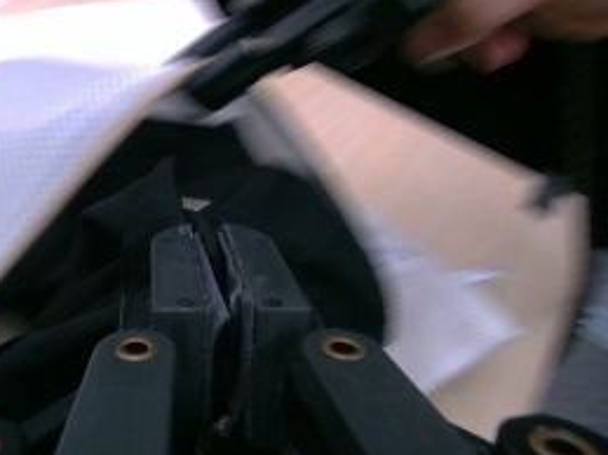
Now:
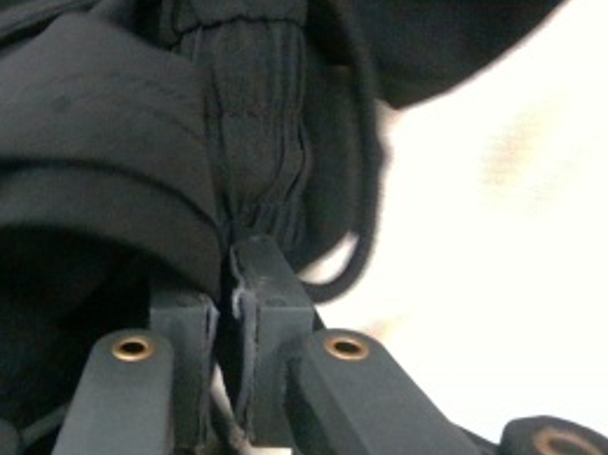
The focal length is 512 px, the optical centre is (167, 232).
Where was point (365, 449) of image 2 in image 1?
on the gripper
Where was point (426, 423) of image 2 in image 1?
on the gripper
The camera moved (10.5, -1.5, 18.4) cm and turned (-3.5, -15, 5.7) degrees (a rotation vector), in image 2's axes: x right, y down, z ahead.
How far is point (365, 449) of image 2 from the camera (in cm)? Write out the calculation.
Match in image 1: it moves with the camera, so can't triangulate
Depth ≈ 5.5 cm
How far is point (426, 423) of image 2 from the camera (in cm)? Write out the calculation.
Match in image 1: it moves with the camera, so can't triangulate
Depth ≈ 5.8 cm
